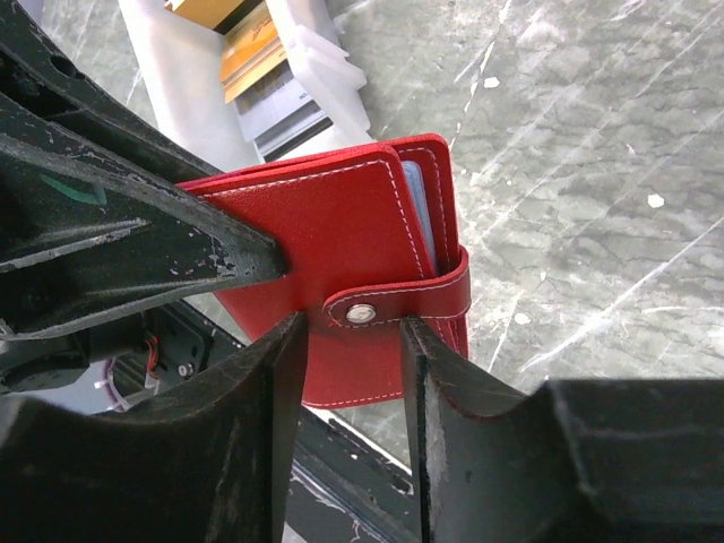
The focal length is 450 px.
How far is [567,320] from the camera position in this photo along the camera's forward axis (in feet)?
0.84

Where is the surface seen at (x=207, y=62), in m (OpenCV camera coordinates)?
(-0.123, -0.155, 0.333)

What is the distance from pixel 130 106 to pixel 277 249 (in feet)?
1.30

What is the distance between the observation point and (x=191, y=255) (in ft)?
0.41

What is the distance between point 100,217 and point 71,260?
2.0 centimetres

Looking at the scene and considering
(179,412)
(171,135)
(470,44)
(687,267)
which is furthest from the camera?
(171,135)

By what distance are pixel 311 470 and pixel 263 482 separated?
0.959 ft

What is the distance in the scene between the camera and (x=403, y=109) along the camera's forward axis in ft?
0.96

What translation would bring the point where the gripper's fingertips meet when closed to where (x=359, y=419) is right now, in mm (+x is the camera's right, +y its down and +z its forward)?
(-5, 96, 183)

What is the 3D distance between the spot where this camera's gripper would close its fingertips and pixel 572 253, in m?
0.16

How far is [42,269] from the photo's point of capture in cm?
12.8

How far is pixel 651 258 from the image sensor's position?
23.2 centimetres

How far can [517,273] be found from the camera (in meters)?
0.27

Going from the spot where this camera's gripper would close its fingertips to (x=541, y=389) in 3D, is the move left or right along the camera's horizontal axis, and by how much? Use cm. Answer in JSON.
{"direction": "right", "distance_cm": 1.8}

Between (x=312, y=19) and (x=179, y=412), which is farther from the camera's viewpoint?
(x=312, y=19)

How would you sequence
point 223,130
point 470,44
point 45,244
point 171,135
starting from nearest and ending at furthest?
point 45,244 → point 470,44 → point 171,135 → point 223,130

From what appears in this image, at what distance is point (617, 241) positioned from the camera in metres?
0.24

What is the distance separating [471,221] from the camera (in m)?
0.28

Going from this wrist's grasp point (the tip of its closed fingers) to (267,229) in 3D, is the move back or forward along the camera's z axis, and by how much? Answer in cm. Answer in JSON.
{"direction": "back", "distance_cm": 2.7}

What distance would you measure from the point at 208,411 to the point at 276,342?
46 millimetres

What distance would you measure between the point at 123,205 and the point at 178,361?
1.105ft

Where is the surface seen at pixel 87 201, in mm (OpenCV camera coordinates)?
(-74, -17, 115)

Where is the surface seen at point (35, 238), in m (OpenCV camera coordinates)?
(-0.092, -0.008, 0.120)

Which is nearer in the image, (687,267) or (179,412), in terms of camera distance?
(179,412)

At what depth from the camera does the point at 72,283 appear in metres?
0.13

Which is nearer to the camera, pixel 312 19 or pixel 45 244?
pixel 45 244

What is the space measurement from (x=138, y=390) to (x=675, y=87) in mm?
521
